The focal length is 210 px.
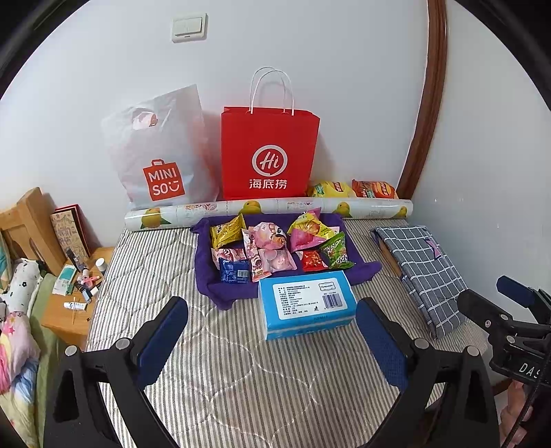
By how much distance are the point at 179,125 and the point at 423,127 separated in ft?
2.588

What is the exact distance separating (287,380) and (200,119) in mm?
539

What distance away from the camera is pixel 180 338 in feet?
0.995

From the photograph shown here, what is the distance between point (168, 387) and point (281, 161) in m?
0.515

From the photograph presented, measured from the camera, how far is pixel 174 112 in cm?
32.8

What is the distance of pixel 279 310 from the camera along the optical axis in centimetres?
30.5

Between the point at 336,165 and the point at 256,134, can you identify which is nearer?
the point at 256,134

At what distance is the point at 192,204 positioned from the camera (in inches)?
18.83

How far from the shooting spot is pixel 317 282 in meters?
0.347

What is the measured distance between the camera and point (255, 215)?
0.511 meters

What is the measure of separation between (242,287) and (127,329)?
0.777 ft

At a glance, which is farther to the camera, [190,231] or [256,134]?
[190,231]

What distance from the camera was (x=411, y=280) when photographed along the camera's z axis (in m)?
0.396

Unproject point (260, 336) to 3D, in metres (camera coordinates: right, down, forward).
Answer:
(-0.019, 0.161, 0.328)

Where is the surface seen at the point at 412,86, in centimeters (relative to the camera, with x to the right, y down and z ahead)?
(49.2, -53.6, 46.9)

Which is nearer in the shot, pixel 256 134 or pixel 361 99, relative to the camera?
pixel 256 134

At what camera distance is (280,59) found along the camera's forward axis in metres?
0.398

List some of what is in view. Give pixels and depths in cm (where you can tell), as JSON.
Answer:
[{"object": "red paper bag", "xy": [268, 155], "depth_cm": 47.0}, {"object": "white MINISO bag", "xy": [158, 155], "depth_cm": 38.6}, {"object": "paper roll", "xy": [268, 209], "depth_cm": 51.0}, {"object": "wooden nightstand", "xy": [65, 316]}, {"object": "folded checked cloth", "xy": [423, 272], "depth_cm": 42.3}, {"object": "blue tissue pack", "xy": [306, 303], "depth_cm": 31.7}]
